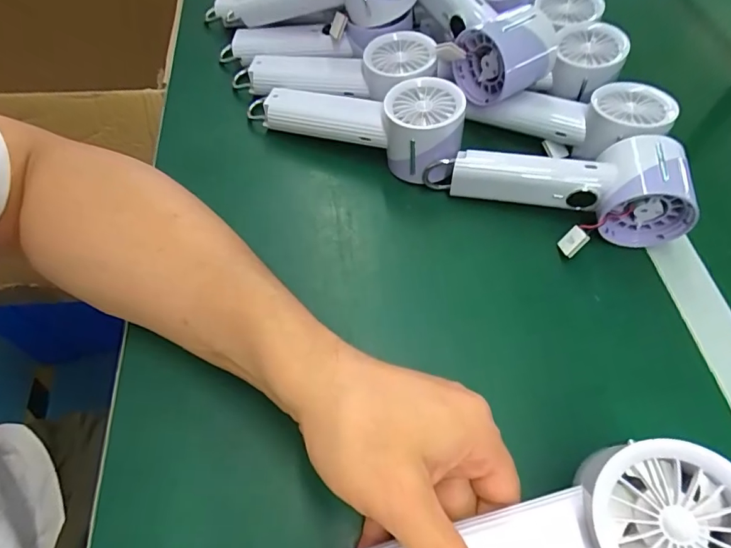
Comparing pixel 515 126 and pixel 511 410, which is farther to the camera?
pixel 515 126

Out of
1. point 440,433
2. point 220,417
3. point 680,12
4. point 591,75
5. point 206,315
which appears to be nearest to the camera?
point 440,433

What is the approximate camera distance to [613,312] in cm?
32.4

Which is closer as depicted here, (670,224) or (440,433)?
(440,433)

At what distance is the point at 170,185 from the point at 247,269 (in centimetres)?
9.8

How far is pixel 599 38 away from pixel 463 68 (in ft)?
0.423

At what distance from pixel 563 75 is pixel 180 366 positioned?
395 mm

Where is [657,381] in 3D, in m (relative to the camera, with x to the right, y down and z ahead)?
(0.198, 0.073, 0.305)

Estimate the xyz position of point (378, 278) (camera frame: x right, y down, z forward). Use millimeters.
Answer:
(10, 3, 343)

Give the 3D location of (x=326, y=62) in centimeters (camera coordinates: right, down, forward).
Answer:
(-3.7, -20.0, 41.8)

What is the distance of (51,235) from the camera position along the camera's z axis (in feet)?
0.897

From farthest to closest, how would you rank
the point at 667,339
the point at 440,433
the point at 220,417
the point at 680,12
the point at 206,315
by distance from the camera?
the point at 680,12
the point at 667,339
the point at 220,417
the point at 206,315
the point at 440,433

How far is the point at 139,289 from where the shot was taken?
0.822ft

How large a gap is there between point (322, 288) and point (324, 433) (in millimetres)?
152

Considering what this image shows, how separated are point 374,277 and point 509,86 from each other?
0.640ft

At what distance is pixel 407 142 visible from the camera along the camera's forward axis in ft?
1.139

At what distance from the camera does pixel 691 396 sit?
29.6 centimetres

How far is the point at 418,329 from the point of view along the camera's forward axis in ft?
1.116

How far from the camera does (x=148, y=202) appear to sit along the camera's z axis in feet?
0.896

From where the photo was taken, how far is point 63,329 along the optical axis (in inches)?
35.30

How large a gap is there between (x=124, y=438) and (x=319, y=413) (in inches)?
5.73

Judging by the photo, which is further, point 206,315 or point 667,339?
point 667,339

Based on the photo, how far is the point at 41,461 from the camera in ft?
1.322
